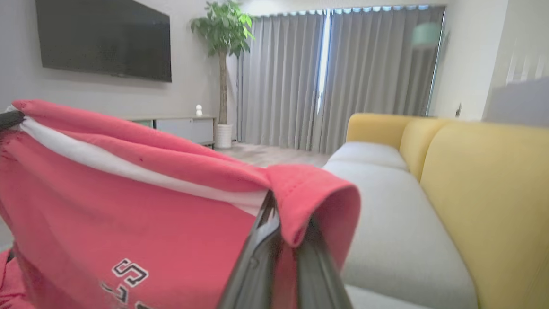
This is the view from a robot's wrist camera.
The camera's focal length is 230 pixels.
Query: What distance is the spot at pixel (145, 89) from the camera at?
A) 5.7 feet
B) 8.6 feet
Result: B) 8.6 feet
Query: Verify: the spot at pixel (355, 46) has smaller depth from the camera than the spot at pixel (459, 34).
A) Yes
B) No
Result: B) No
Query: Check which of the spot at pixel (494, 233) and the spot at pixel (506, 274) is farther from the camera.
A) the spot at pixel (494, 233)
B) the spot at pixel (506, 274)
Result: A) the spot at pixel (494, 233)
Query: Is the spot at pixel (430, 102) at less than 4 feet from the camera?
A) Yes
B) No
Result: B) No
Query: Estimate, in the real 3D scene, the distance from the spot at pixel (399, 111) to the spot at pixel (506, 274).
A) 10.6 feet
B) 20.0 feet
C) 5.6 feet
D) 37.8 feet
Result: A) 10.6 feet
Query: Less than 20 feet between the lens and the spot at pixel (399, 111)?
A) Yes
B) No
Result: A) Yes
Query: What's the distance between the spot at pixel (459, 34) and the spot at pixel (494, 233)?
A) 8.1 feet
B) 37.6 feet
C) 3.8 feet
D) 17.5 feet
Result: A) 8.1 feet
